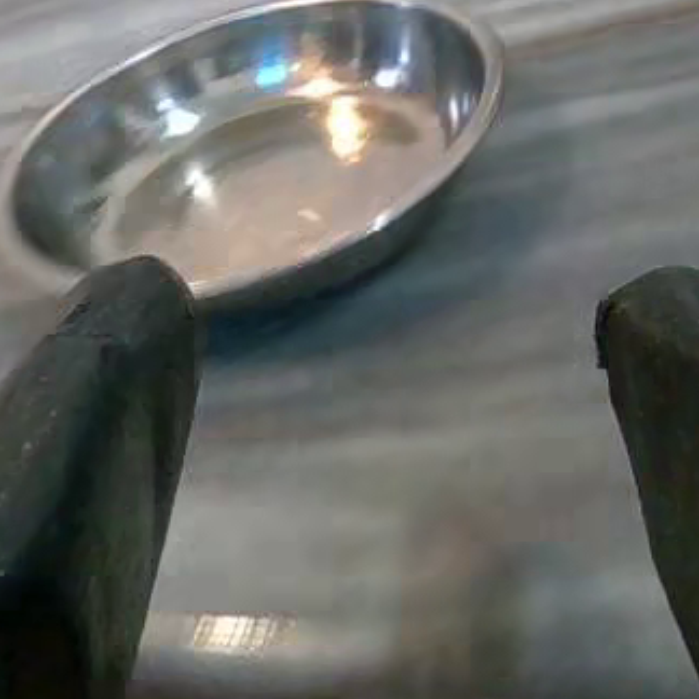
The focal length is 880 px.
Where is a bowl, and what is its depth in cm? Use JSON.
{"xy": [253, 149], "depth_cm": 26.3}
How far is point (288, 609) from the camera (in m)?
0.145
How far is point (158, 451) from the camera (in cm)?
8.4
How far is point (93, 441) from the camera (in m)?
0.067
